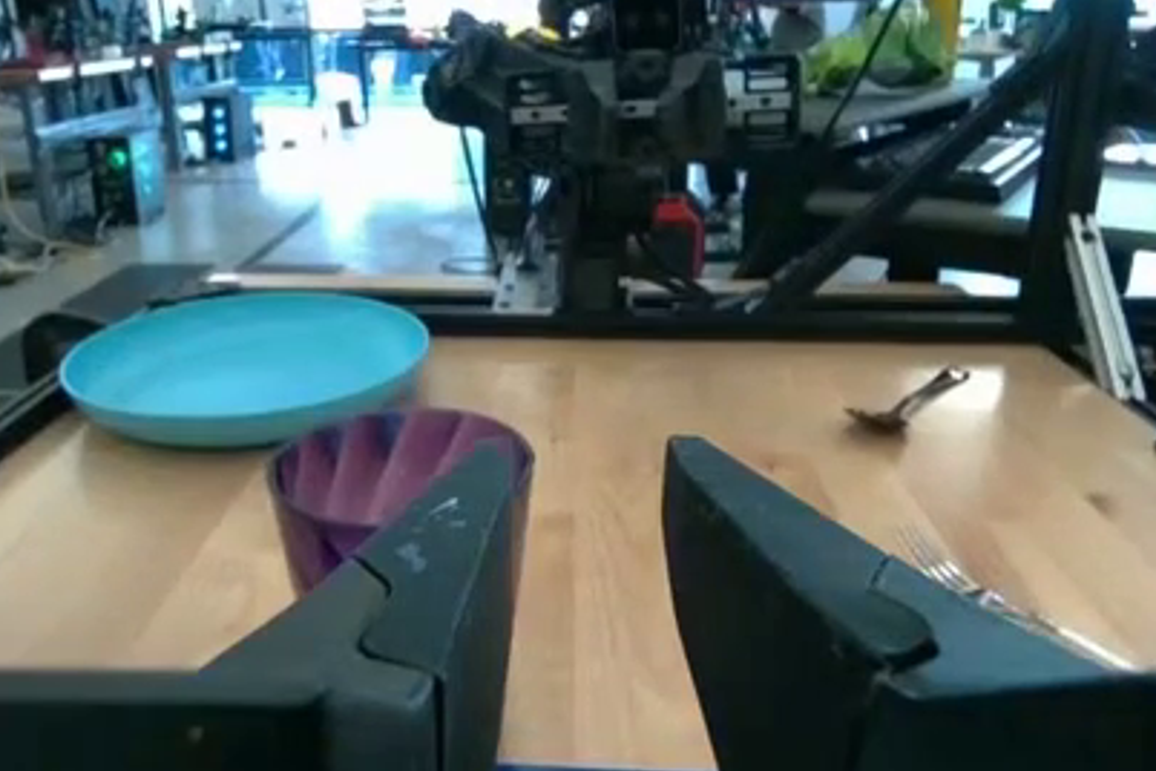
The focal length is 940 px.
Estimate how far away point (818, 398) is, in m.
0.636
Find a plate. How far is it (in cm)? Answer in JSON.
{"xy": [225, 369], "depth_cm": 66.4}
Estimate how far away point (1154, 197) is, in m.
0.899
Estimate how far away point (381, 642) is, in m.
0.062
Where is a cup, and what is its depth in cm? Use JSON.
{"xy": [346, 478], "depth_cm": 32.0}
